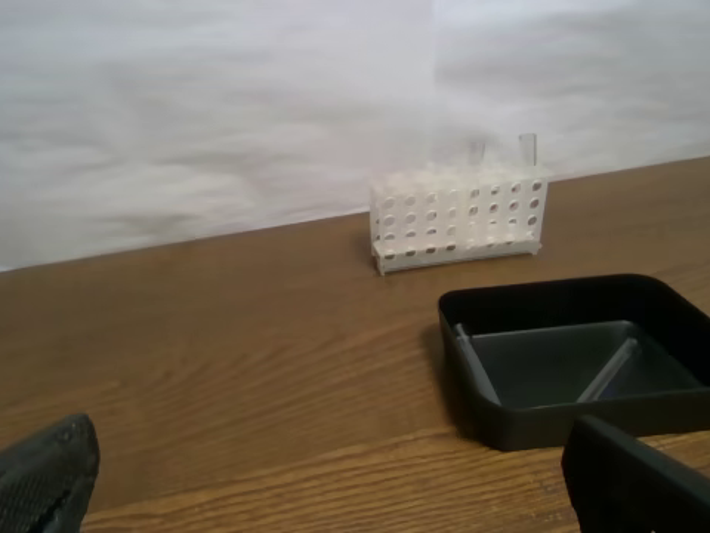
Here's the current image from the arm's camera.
i need the depth for the rack at (459, 224)
I need it in cm. Just the number.
50.3
What is the true 3D distance from the surface at (224, 265) to the tray at (692, 333) in cm? Just the number.
44.6
Of the surface at (374, 456) and the tray at (692, 333), which one is farther from the camera?
tray at (692, 333)
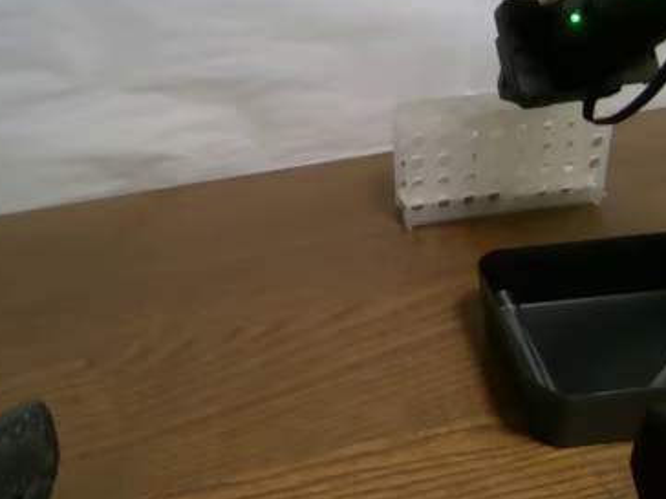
i need the depth for the white wall at (136, 37)
I need it in cm. Just the number.
54.3
What is the true 3D distance from the surface at (454, 474) to the white wall at (136, 37) in cm? Just the number.
46.3
Of the surface at (236, 148) and the surface at (454, 474), which one is farther from the camera?
surface at (236, 148)
